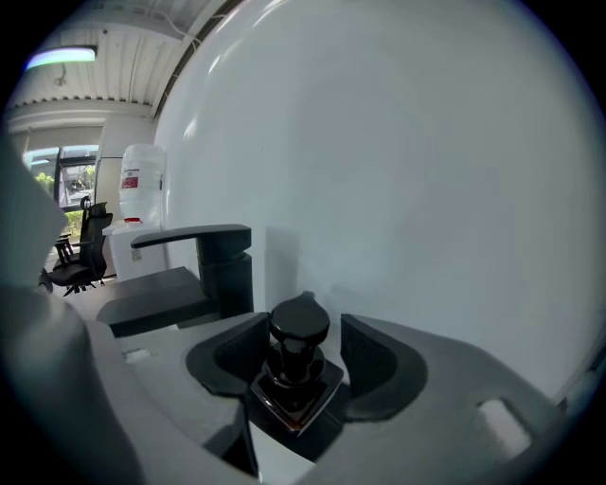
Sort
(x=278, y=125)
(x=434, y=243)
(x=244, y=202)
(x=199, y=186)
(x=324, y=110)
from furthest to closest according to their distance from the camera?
(x=199, y=186)
(x=244, y=202)
(x=278, y=125)
(x=324, y=110)
(x=434, y=243)

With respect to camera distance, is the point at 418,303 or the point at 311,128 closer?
the point at 418,303

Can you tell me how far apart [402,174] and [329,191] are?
62 millimetres

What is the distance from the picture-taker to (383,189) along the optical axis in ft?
0.327

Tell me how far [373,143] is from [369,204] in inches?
2.02

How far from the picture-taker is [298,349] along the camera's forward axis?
0.242 ft

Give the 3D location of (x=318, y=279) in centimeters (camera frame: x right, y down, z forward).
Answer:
(1.4, 3.9, 14.1)

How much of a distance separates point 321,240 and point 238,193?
0.144 meters

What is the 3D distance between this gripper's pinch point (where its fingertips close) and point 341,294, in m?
0.048

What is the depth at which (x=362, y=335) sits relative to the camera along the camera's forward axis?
2.85 inches

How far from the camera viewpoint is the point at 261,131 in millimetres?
155

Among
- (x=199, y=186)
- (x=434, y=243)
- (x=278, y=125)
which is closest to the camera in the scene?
(x=434, y=243)

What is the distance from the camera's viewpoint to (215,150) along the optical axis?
21.9 centimetres

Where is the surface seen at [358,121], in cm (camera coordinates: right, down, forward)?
(4.7, -10.4, 9.9)

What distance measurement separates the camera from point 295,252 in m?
0.151

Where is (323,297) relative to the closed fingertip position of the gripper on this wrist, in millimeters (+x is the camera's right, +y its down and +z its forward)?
(26, 5, 35)

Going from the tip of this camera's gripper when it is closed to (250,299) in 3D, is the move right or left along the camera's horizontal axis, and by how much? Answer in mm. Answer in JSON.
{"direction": "left", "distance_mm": 47}

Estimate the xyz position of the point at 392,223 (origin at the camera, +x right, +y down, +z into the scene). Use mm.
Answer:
(68, -14, 100)

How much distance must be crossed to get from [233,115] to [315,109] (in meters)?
0.172

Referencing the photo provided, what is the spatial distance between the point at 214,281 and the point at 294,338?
8.2 cm

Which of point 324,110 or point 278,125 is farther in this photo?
point 278,125

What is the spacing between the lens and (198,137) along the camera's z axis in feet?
0.866

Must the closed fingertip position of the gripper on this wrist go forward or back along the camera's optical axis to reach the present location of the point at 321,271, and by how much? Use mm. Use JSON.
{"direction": "forward", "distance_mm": 32}

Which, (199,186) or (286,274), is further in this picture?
(199,186)

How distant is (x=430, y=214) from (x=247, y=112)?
0.867 feet

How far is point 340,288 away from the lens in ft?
0.426

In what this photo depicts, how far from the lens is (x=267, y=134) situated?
15.1 centimetres
